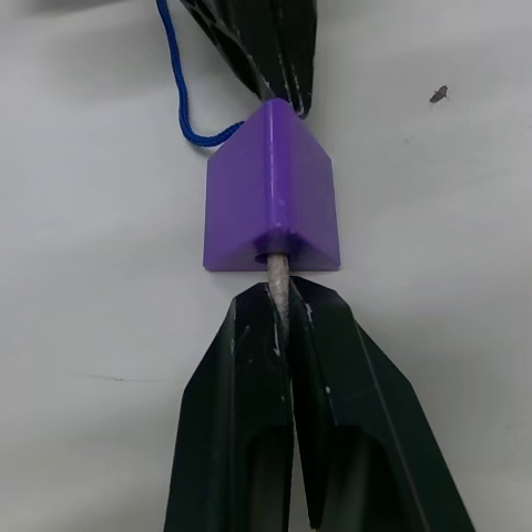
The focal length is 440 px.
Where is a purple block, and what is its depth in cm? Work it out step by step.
Pixel: (270, 204)
Opposite edges: (270, 101), (271, 252)
Apparent size = sqrt((271 - 270)**2 + (252 - 101)**2) = 151 px
True size ~ 3.2 cm
Depth = focal length * true size / apparent size = 440 * 3.2 / 151 = 9.3 cm
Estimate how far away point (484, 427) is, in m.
0.091
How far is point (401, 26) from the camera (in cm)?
13.0
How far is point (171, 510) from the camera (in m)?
0.055
